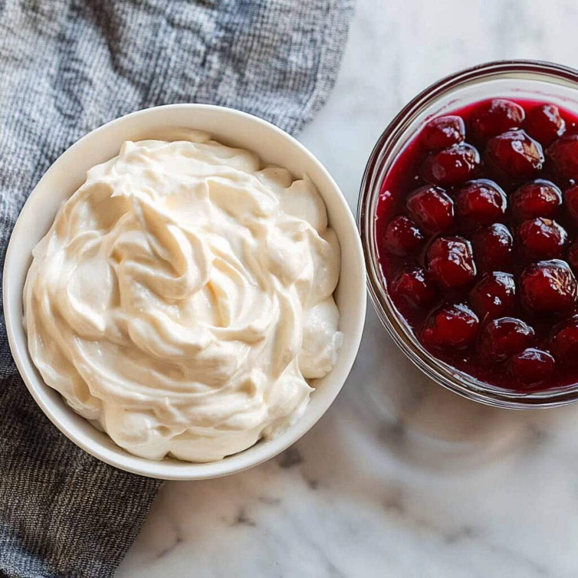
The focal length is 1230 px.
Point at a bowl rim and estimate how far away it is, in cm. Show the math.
Location: (175, 464)
Opposite edges: (132, 473), (250, 114)
Apparent size = √((250 − 132)² + (473 − 114)²) = 378 px
Actual size ≈ 13.1 cm
Distance = focal length × actual size / apparent size = 1230 × 13.1 / 378 = 42.6 cm
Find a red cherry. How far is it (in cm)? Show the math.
Location: (451, 165)
Opposite edges: (420, 174), (479, 157)
Apparent size = √((479 − 420)² + (174 − 157)²) = 61 px
Actual size ≈ 2.2 cm
Distance = focal length × actual size / apparent size = 1230 × 2.2 / 61 = 44.4 cm
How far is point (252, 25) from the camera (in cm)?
48.5
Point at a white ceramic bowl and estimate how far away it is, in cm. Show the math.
Location: (106, 150)
Opposite edges: (141, 474), (213, 106)
Apparent size = √((213 − 141)² + (474 − 106)²) = 375 px
Actual size ≈ 13.1 cm
Distance = focal length × actual size / apparent size = 1230 × 13.1 / 375 = 43.0 cm
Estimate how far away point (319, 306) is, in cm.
43.1
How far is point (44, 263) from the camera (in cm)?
41.2
